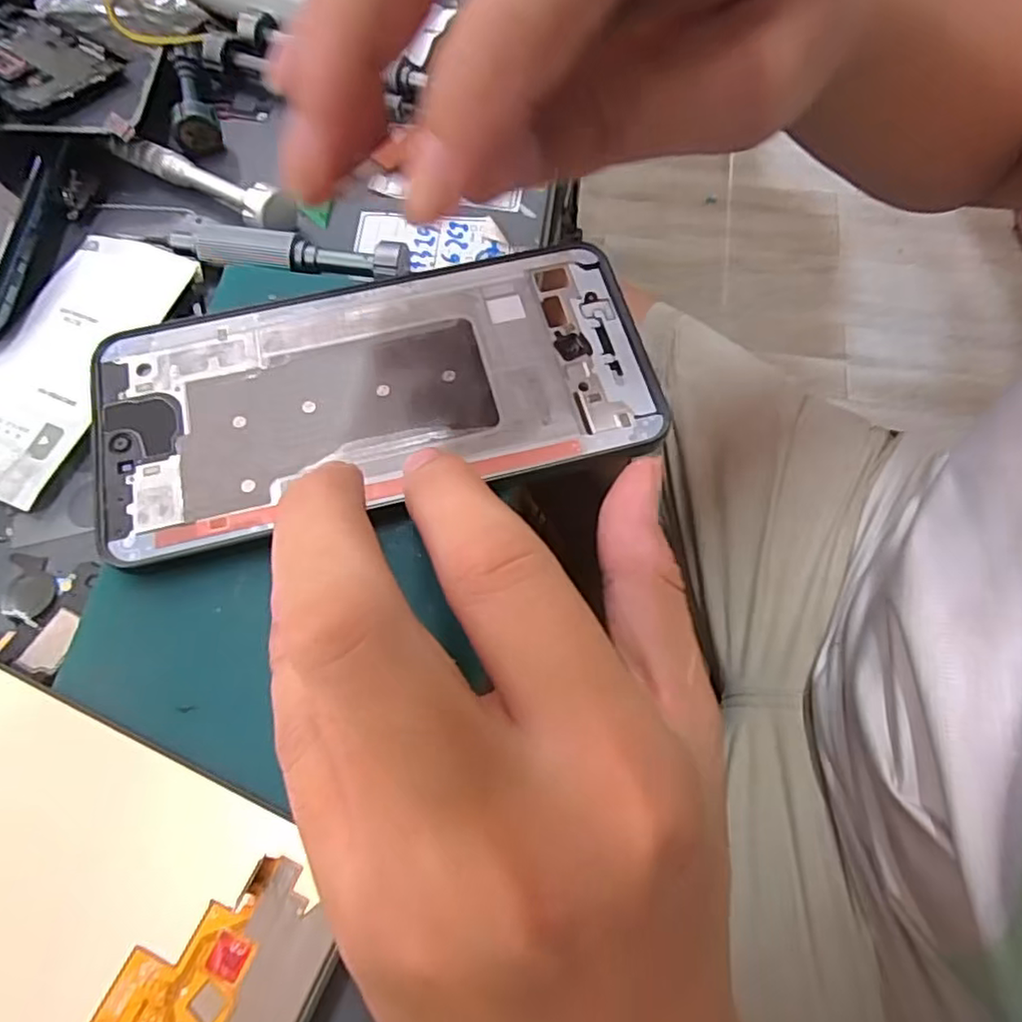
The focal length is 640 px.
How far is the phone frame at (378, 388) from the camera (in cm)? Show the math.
Endpoints: (94, 461), (641, 337)
Real size ≈ 16.7 cm
Size in the image = √((641 − 94)² + (461 − 337)²) = 561 px
Depth = focal length × real size / size in the image = 640 × 16.7 / 561 = 19.1 cm
